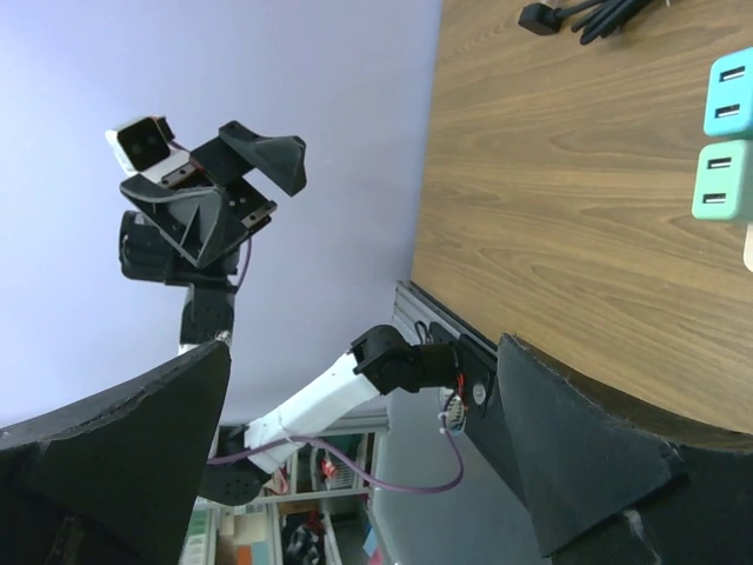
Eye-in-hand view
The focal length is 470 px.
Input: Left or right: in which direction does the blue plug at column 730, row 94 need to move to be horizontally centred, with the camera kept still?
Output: left
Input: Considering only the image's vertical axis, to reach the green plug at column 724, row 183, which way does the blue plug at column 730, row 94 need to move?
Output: down
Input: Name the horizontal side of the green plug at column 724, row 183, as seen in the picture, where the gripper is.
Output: left
